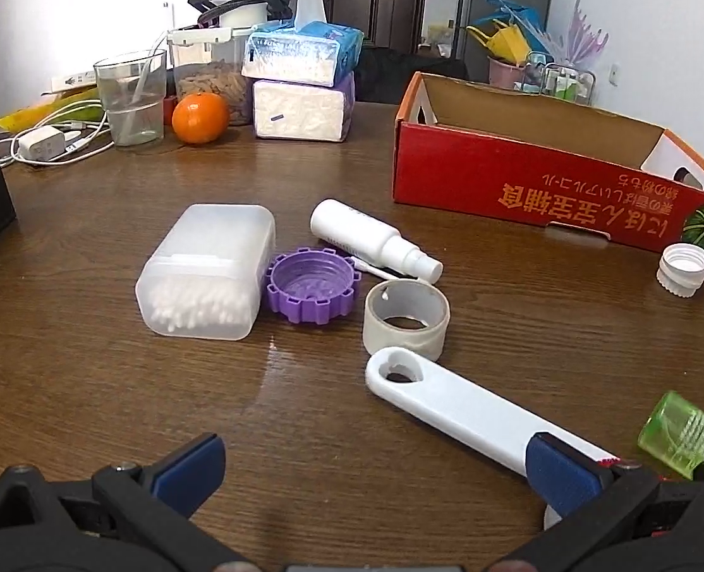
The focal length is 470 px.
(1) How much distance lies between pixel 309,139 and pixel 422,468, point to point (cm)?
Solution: Approximately 39.5 centimeters
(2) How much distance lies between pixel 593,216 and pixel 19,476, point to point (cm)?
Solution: Approximately 39.9 centimeters
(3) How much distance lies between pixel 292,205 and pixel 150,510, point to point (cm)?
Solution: Approximately 32.3 centimeters
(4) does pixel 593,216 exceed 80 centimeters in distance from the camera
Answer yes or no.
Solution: No
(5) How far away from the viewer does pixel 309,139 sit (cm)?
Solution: Approximately 49.8 centimeters
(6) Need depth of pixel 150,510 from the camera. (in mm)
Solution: Approximately 73 millimeters
